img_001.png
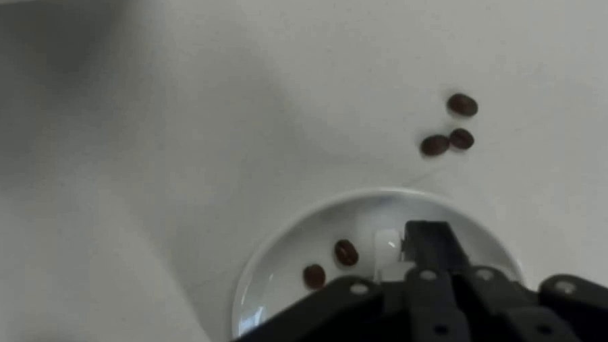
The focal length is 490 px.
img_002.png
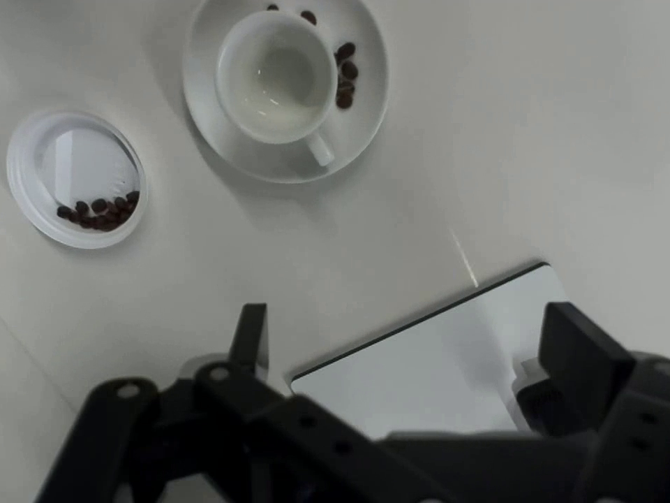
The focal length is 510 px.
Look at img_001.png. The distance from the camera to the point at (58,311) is 22.3 cm.
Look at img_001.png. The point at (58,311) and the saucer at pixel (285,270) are 10.2 cm apart.
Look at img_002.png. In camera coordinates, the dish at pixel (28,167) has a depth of 33.0 cm.
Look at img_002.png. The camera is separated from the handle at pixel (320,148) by 30.8 cm.
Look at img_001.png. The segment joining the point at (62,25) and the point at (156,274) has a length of 10.3 cm.
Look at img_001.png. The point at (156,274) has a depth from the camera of 21.5 cm.
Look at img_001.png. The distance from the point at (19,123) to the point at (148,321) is 9.6 cm.
